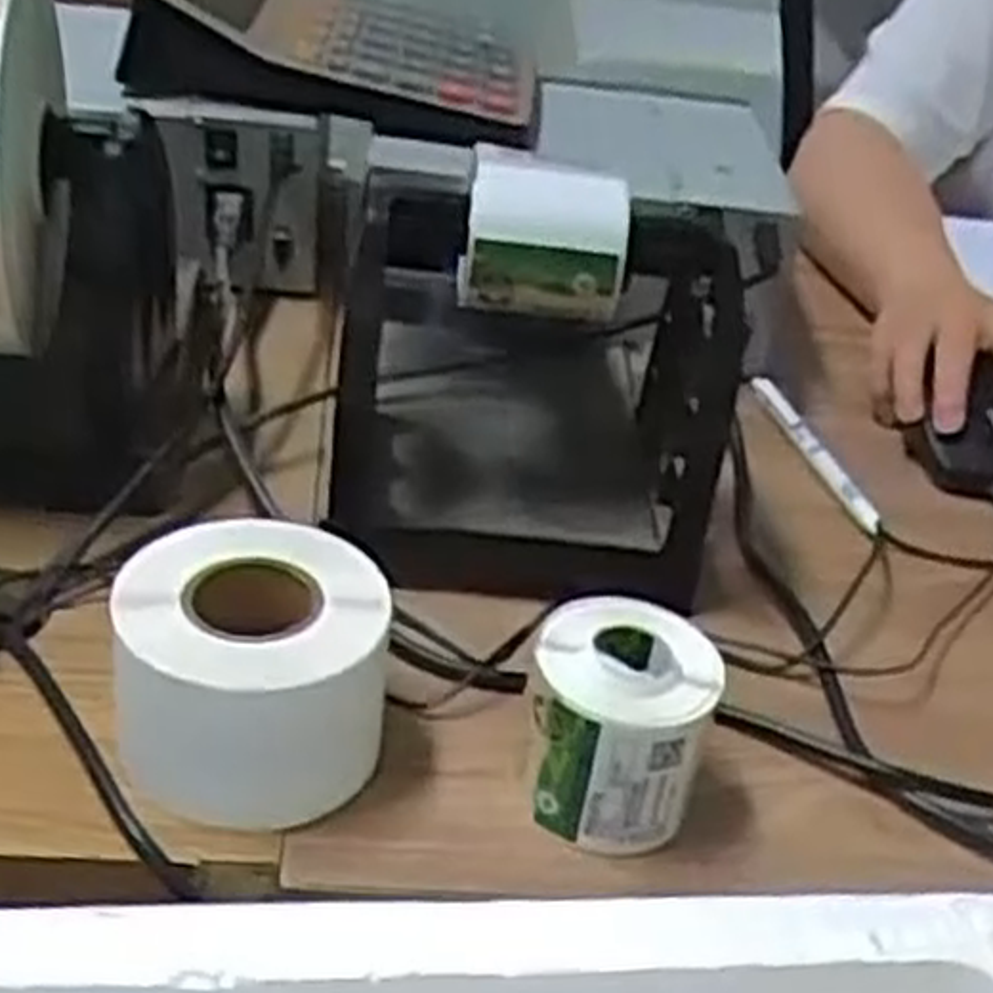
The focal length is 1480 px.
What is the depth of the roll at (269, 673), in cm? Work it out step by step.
Endpoints: (251, 517), (251, 831)
Physical size ~ 10.3 cm
Size in the image = 831 - 517 = 314 px
Depth = focal length * physical size / size in the image = 1480 * 10.3 / 314 = 48.5 cm
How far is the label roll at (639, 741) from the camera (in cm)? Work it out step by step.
Endpoints: (625, 596), (625, 856)
Physical size ~ 8.6 cm
Size in the image = 856 - 596 = 260 px
Depth = focal length * physical size / size in the image = 1480 * 8.6 / 260 = 49.0 cm
